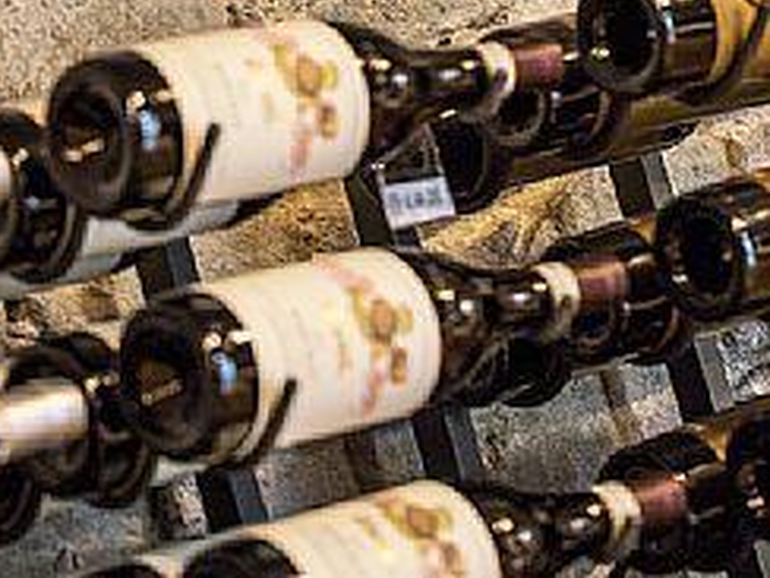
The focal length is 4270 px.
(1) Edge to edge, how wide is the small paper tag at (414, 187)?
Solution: 4cm
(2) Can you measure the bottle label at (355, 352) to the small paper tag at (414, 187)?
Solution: 14cm
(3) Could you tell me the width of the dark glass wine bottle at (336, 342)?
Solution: 9cm
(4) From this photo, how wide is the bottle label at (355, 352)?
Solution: 10cm
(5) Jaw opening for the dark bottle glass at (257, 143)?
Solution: 8cm
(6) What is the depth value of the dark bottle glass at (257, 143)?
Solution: 217cm
